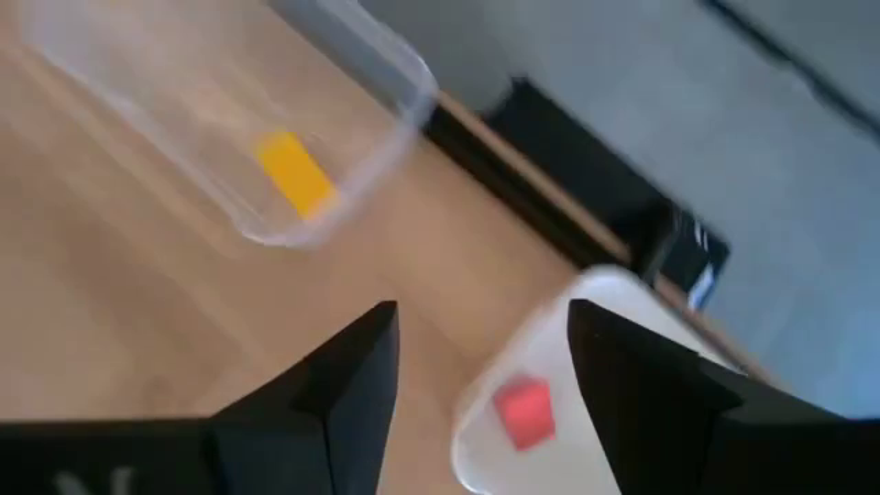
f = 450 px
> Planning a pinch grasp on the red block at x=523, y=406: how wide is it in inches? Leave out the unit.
1.4
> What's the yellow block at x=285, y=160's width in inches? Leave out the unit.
1.1
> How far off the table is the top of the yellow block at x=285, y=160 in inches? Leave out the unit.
0.8
